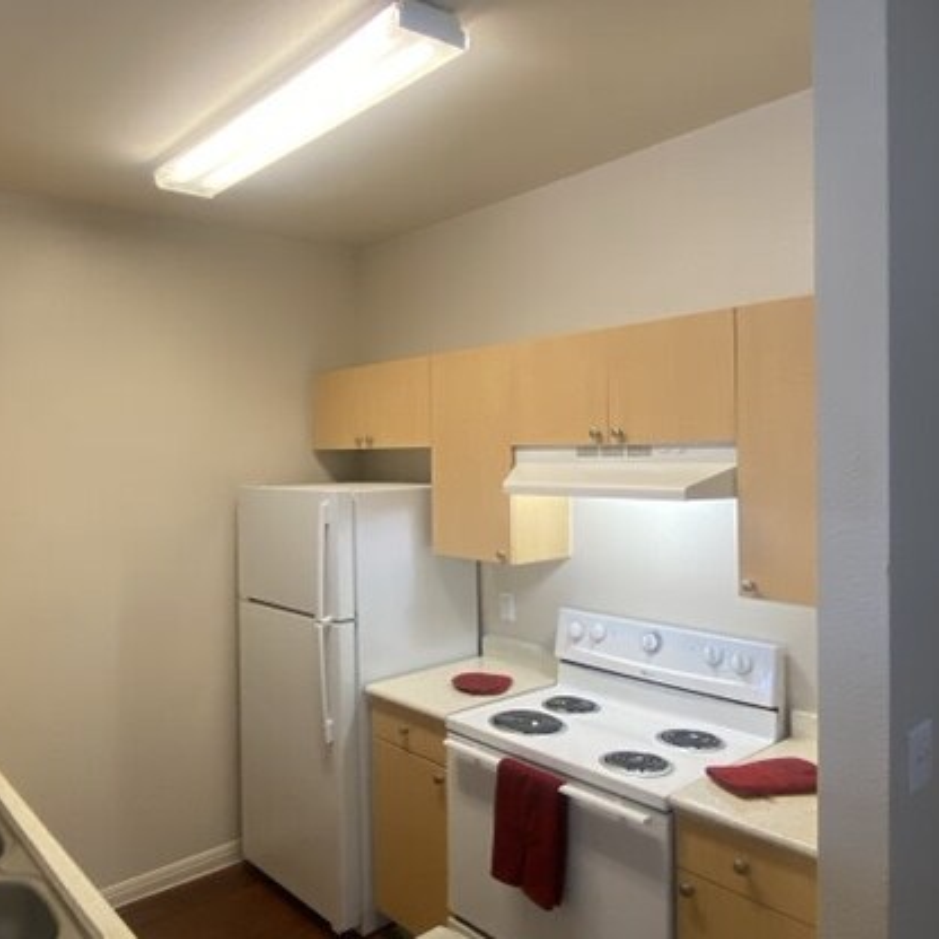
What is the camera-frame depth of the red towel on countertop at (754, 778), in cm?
203.9
